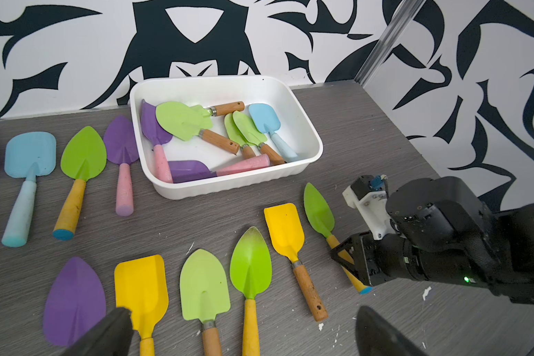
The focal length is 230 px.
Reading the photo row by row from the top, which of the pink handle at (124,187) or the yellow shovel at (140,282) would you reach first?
the pink handle
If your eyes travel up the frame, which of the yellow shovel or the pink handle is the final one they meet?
the pink handle
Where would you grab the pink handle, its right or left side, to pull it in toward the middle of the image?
right
